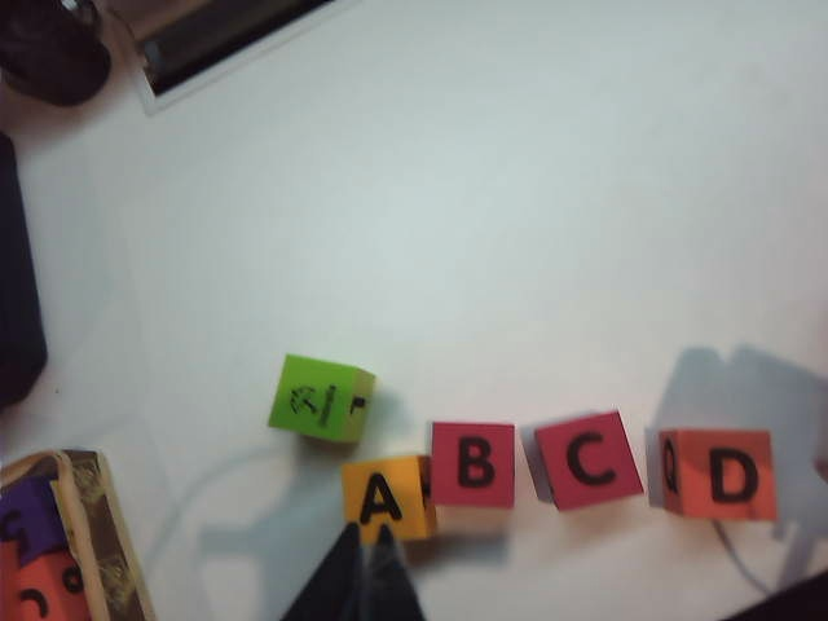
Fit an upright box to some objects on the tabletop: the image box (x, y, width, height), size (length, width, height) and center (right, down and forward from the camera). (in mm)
- red letter block: [660, 430, 116, 90], [54, 48, 51], [180, 99, 356] mm
- green block: [269, 354, 106, 88], [56, 49, 50], [-59, 63, 413] mm

